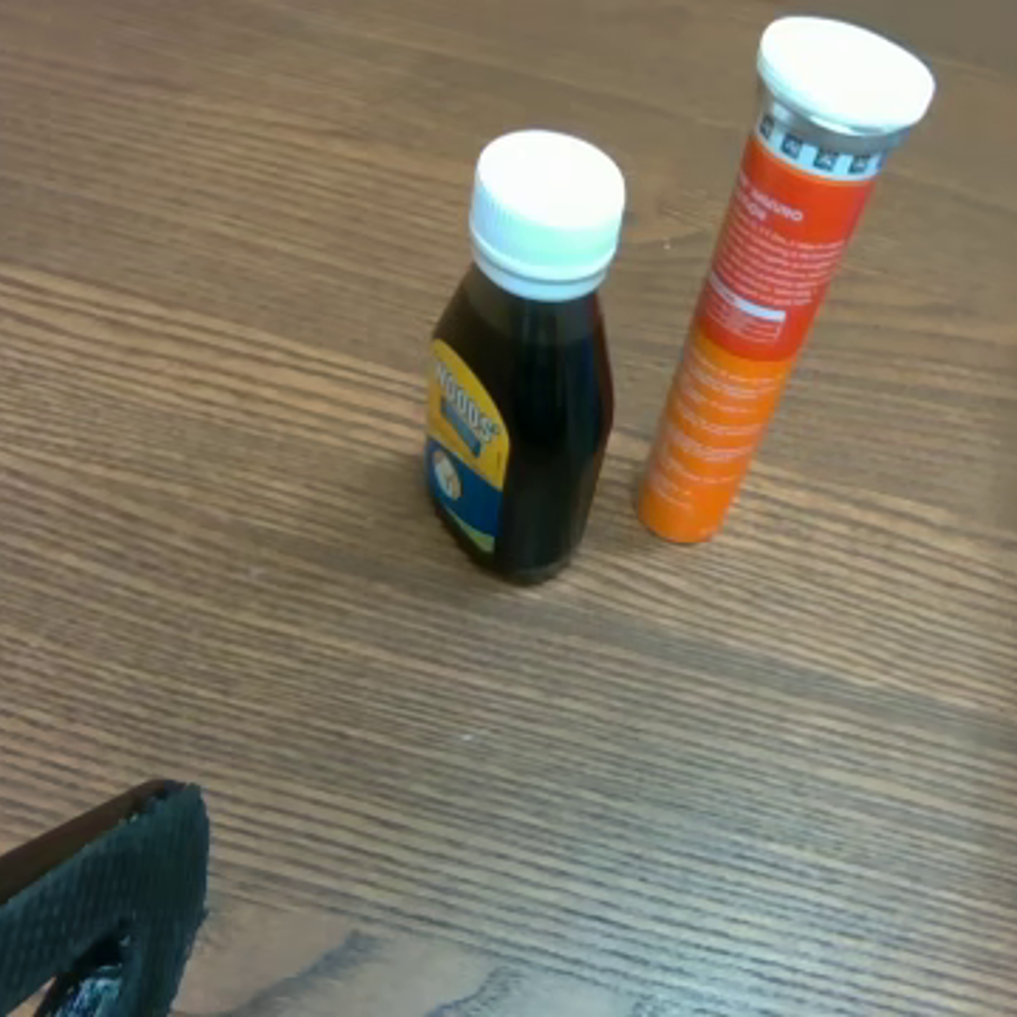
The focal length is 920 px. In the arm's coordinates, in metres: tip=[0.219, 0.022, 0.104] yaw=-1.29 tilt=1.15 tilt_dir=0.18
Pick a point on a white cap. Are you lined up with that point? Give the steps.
White cap: at (846, 77)
Where the gripper would land, going straight down: below the image
Offset right in the image: about 0.034 m
Offset up in the image: about 0.137 m
Image right, in the arm's axes = (cos(yaw), sin(yaw)) = (cos(-1.29), sin(-1.29)) = (0.277, -0.961)
Image up, in the arm's axes = (-sin(yaw), cos(yaw)) = (0.961, 0.277)
Move = offset right * image right + offset up * image up = 0.034 * (0.277, -0.961) + 0.137 * (0.961, 0.277) = (0.141, 0.005) m
New position = tip + move = (0.219, 0.022) + (0.141, 0.005) = (0.360, 0.027) m
Length of the move = sqrt(0.141^2 + 0.005^2) = 0.141 m
Lined up (within 0.02 m)? 0.141 >= 0.02, so no
